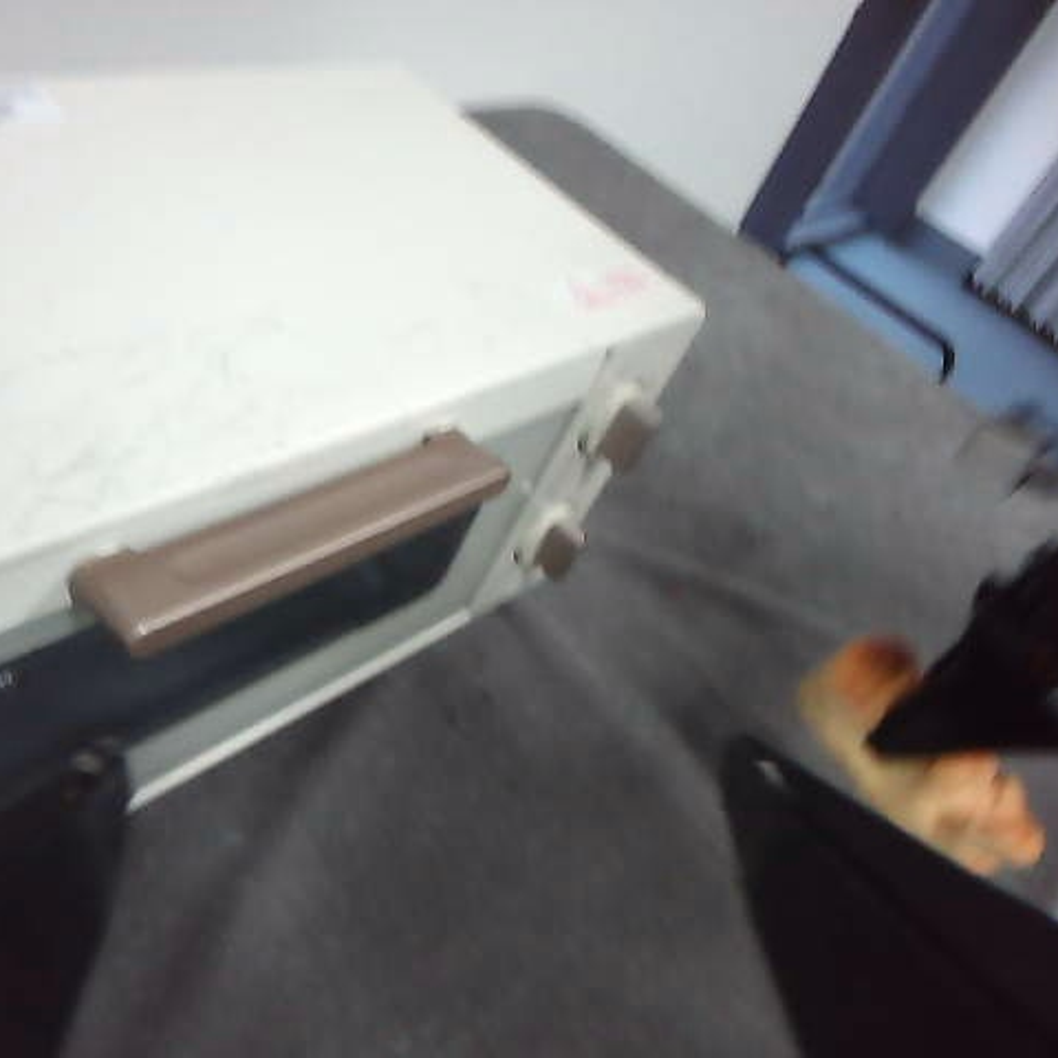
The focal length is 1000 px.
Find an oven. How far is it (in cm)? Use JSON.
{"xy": [150, 375], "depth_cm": 27.6}
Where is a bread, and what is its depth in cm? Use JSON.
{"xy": [931, 761], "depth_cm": 41.8}
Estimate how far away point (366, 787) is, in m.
0.448
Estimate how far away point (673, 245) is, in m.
0.948
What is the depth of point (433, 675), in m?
0.504
